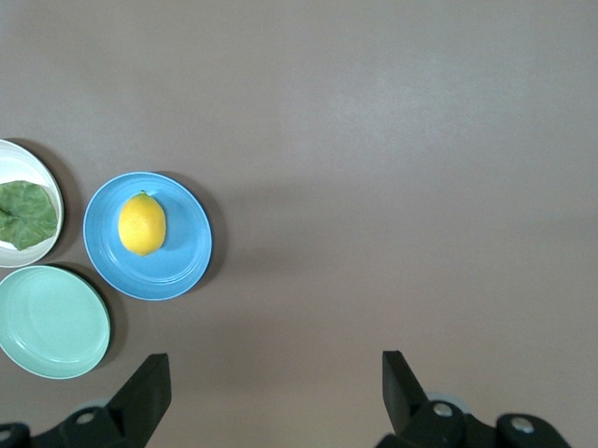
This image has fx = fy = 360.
Would a gripper entering from the left border of the photo reach the blue plate at (187, 262) sooner than one entering from the right border? yes
Claim one says the lemon is the smaller object; claim two says the blue plate at (187, 262) is the smaller object. Which is right, claim one or claim two? claim one
If each were laid down on its own shelf, which would need the shorter shelf, the lemon or the blue plate at (187, 262)? the lemon
Which edge of the photo, left or right, is the lemon farther from? right
